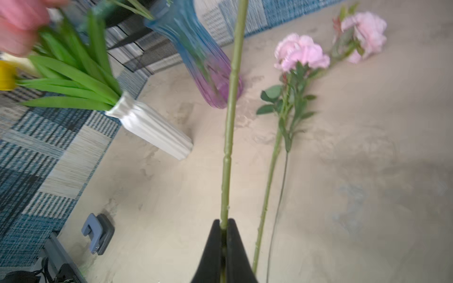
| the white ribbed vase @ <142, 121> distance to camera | 30 centimeters |
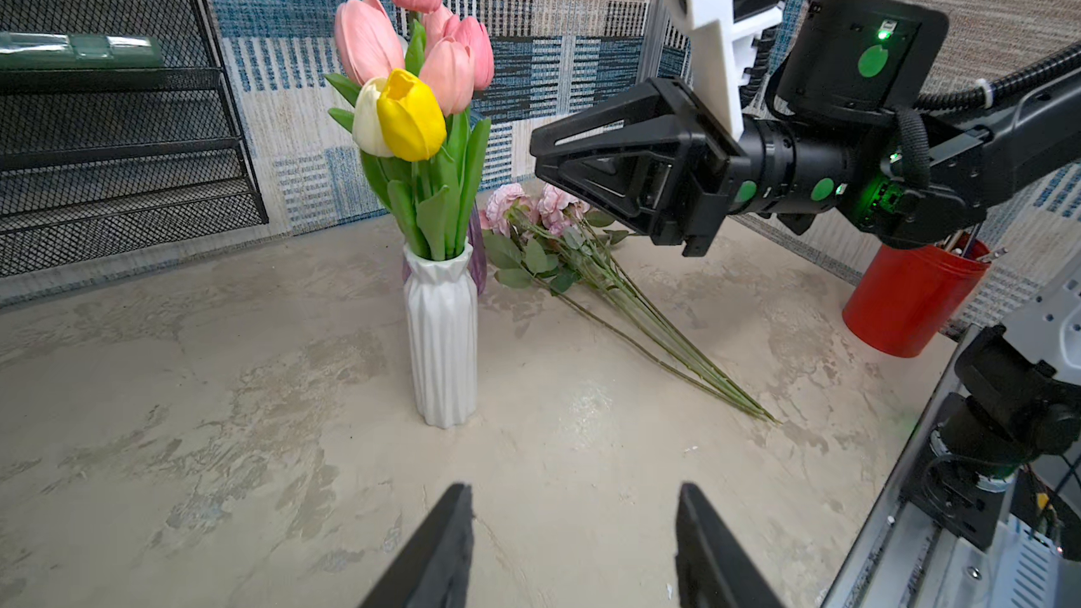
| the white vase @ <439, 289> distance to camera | 33 centimeters |
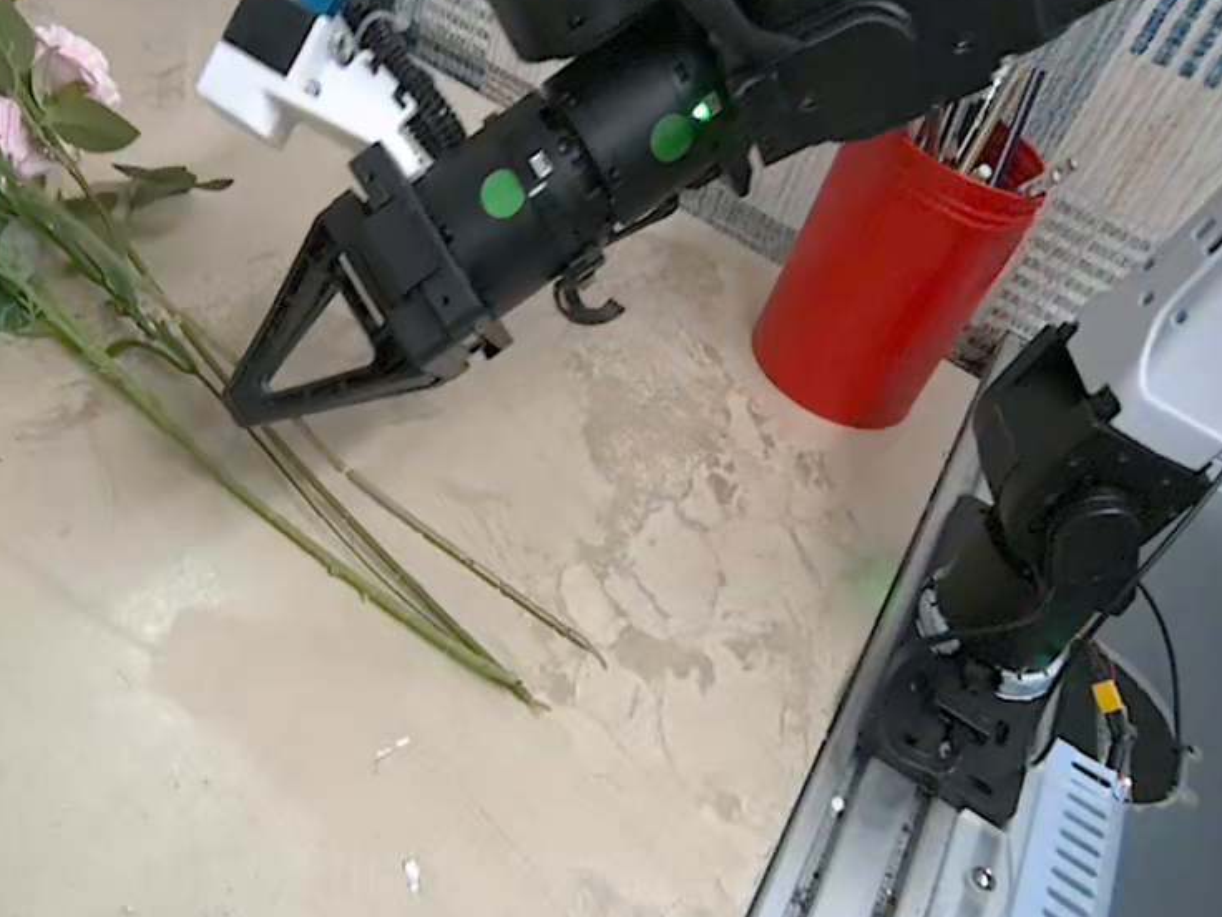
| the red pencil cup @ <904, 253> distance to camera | 59 centimeters |
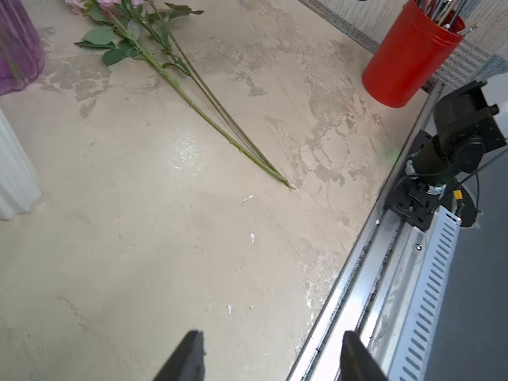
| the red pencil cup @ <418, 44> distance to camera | 49 centimeters |
